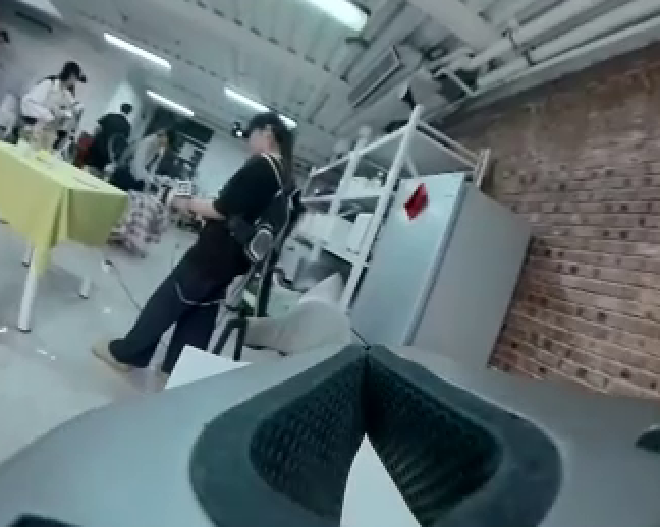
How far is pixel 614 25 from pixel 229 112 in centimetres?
470.9

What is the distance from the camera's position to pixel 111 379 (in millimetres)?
1384

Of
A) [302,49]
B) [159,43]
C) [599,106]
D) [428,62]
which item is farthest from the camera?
[159,43]

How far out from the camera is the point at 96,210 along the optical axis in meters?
1.51

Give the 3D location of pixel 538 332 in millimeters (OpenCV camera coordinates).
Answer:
(927, 353, 1240)

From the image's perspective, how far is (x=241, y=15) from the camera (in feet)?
8.69

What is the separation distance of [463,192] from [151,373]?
1814 millimetres

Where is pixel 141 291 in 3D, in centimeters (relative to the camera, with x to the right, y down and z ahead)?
(-158.7, 29.0, 248.9)

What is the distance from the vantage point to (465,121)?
2245 millimetres

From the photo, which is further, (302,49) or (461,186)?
(302,49)

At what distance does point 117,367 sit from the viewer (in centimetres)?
148.5

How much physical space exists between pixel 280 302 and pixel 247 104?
325.0 centimetres

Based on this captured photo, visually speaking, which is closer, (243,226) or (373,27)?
(243,226)

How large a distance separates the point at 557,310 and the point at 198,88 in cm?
511.1

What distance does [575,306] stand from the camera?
3.609 ft

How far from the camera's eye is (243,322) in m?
1.27

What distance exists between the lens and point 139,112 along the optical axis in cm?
435.0

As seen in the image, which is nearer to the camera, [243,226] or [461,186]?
[461,186]

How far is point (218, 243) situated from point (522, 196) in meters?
1.62

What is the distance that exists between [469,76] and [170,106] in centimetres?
435.4

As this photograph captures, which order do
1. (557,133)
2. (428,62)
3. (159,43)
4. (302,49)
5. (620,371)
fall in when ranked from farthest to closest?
(159,43) → (302,49) → (428,62) → (557,133) → (620,371)

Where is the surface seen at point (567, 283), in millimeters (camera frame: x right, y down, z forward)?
(1039, 136, 1163)

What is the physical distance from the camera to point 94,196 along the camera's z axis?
1.43 meters
